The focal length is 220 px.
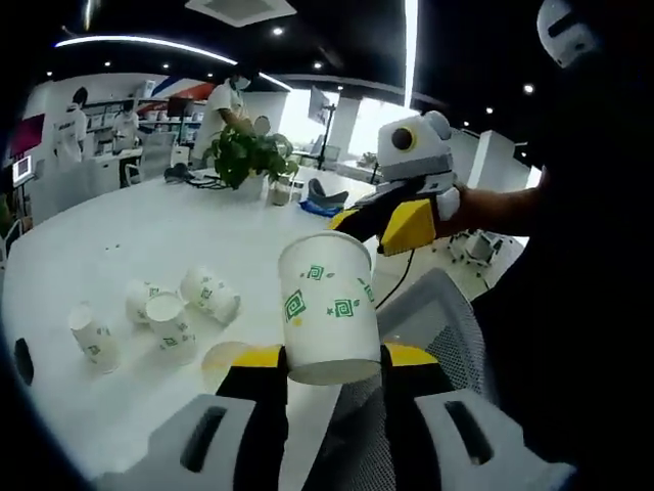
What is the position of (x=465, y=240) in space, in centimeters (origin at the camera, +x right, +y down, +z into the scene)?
(258.0, -6.4, 359.3)

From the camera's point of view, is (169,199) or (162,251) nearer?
(162,251)

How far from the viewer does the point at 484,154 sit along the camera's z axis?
3.53m

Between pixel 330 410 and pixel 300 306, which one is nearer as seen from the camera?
pixel 300 306

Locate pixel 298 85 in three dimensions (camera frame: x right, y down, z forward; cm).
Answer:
(-90.3, -439.0, 475.8)

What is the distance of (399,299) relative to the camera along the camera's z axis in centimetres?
34.0

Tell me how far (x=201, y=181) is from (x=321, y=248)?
1.08 m

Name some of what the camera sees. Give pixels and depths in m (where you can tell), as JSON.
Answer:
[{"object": "white table", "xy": [123, 235]}, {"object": "potted plant", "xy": [245, 159], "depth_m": 0.696}, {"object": "white paper cup", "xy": [327, 307], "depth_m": 0.102}]

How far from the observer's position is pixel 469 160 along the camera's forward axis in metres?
4.47

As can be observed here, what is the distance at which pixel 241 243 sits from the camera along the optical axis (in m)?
0.53

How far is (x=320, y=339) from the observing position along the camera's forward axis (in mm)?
93

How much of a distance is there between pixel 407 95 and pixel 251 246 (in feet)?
16.01

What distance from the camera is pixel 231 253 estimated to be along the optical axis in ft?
1.57

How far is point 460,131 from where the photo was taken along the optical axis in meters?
4.35

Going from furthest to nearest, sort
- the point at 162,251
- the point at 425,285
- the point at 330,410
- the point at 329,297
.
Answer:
the point at 162,251, the point at 425,285, the point at 330,410, the point at 329,297

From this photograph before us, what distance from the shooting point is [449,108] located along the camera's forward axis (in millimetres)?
3744

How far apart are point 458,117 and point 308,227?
543.2 cm

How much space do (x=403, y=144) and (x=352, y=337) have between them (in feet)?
0.61
